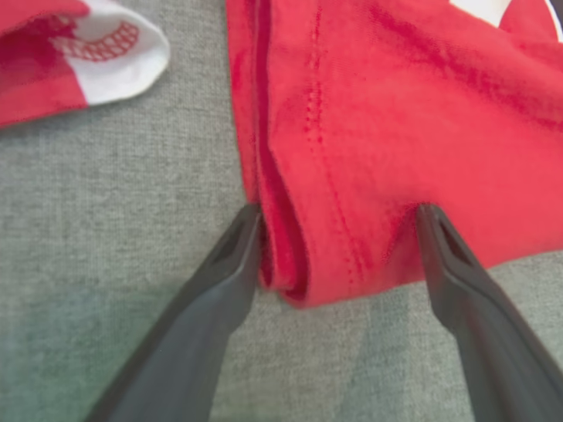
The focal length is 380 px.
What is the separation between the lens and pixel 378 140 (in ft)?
0.345

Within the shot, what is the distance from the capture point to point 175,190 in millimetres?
93

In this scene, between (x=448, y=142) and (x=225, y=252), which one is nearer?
(x=225, y=252)

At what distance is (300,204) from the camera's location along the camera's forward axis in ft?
0.317

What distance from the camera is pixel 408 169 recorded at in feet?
0.351

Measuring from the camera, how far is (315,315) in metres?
0.099

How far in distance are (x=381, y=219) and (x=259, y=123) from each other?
1.67 inches

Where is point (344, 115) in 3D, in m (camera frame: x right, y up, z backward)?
(0.018, 0.027, -0.104)

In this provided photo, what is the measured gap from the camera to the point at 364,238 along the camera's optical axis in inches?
4.00

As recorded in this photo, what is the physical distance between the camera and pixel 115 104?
0.300 ft

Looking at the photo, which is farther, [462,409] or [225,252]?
[462,409]

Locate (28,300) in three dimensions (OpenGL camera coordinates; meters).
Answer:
(-0.051, -0.018, -0.083)

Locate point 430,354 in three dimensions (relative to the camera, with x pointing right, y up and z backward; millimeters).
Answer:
(43, -42, -106)

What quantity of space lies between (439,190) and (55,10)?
0.331 ft

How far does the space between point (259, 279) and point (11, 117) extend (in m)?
0.062

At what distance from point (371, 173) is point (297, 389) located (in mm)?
59

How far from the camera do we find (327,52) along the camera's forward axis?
0.106 meters

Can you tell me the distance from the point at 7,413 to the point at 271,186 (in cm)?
7.1

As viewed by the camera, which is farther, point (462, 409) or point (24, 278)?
point (462, 409)

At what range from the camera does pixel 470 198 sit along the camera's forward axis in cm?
11.3
